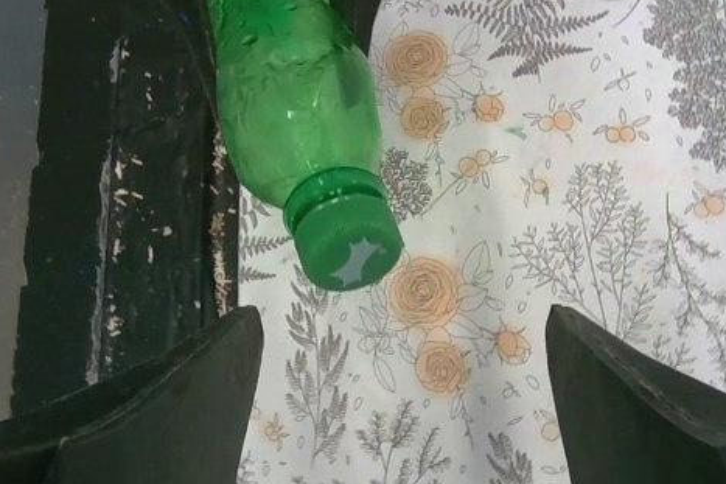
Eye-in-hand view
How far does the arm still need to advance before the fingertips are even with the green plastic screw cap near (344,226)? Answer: 0.027 m along the approach axis.
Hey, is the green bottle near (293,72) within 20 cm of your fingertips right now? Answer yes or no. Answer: Yes
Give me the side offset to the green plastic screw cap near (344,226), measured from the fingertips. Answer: Around 0.016 m to the left.
